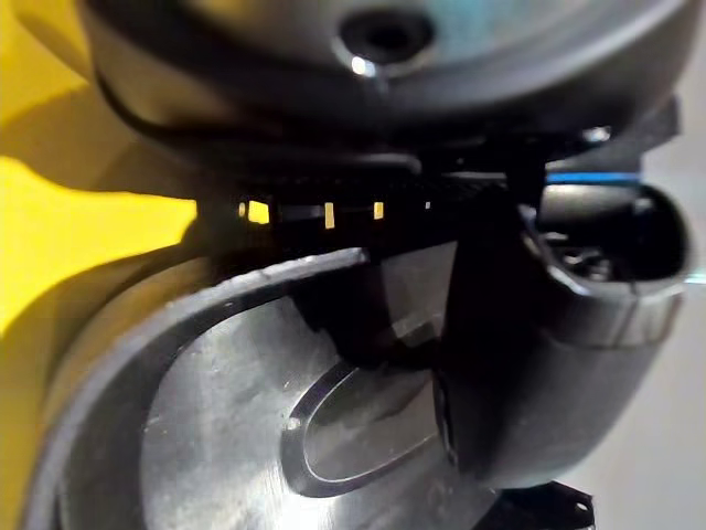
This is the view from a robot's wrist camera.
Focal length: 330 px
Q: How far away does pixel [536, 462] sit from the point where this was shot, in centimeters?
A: 6.4 cm.
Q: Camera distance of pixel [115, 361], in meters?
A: The camera is 0.052 m from pixel [115, 361].
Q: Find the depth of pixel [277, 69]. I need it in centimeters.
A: Estimated at 4.2 cm.
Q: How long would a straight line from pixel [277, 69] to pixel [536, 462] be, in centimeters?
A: Approximately 7.9 cm.
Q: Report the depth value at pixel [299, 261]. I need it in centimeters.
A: Estimated at 6.5 cm.
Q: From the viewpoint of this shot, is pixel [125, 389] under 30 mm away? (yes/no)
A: No
